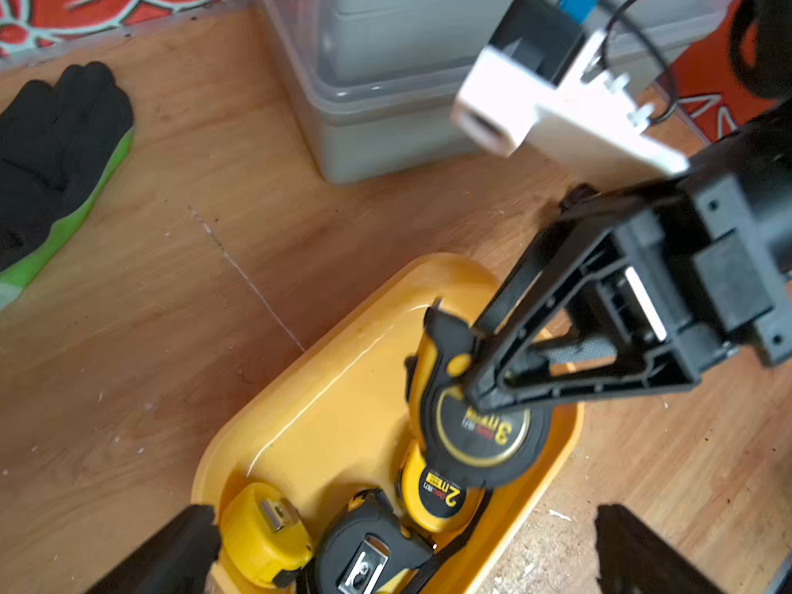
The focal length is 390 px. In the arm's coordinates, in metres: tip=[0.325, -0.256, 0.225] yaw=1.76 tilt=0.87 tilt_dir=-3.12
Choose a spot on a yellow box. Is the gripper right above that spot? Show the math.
Yellow box: at (337, 399)
Going straight down, the gripper lands at: (341, 490)
Error right in the image ≈ -0.007 m
Error up in the image ≈ 0.061 m
Image right, in the arm's axes = (cos(yaw), sin(yaw)) = (cos(1.76), sin(1.76)) = (-0.188, 0.982)
Image up, in the arm's axes = (-sin(yaw), cos(yaw)) = (-0.982, -0.188)
Move = error right * image right + error up * image up = -0.007 * (-0.188, 0.982) + 0.061 * (-0.982, -0.188) = (-0.059, -0.018) m
Target = tip + move = (0.325, -0.256) + (-0.059, -0.018) = (0.266, -0.274) m
Length of the move = sqrt((-0.059)^2 + (-0.018)^2) = 0.062 m
Lined up (within 0.02 m)? 0.062 >= 0.02, so no
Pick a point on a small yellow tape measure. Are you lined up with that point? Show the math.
Small yellow tape measure: at (260, 534)
Going straight down, the gripper lands at: (341, 490)
Error right in the image ≈ -0.048 m
Error up in the image ≈ -0.019 m
Image right, in the arm's axes = (cos(yaw), sin(yaw)) = (cos(1.76), sin(1.76)) = (-0.188, 0.982)
Image up, in the arm's axes = (-sin(yaw), cos(yaw)) = (-0.982, -0.188)
Move = error right * image right + error up * image up = -0.048 * (-0.188, 0.982) + (-0.019) * (-0.982, -0.188) = (0.028, -0.044) m
Target = tip + move = (0.325, -0.256) + (0.028, -0.044) = (0.353, -0.300) m
Length of the move = sqrt(0.028^2 + (-0.044)^2) = 0.052 m
Lined up (within 0.02 m)? 0.052 >= 0.02, so no
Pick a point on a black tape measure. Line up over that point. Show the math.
Black tape measure: at (366, 557)
Going straight down, the gripper lands at: (341, 490)
Error right in the image ≈ 0.015 m
Error up in the image ≈ -0.034 m
Image right, in the arm's axes = (cos(yaw), sin(yaw)) = (cos(1.76), sin(1.76)) = (-0.188, 0.982)
Image up, in the arm's axes = (-sin(yaw), cos(yaw)) = (-0.982, -0.188)
Move = error right * image right + error up * image up = 0.015 * (-0.188, 0.982) + (-0.034) * (-0.982, -0.188) = (0.031, 0.021) m
Target = tip + move = (0.325, -0.256) + (0.031, 0.021) = (0.356, -0.235) m
Length of the move = sqrt(0.031^2 + 0.021^2) = 0.037 m
Lined up already (within 0.02 m)? 0.037 >= 0.02, so no
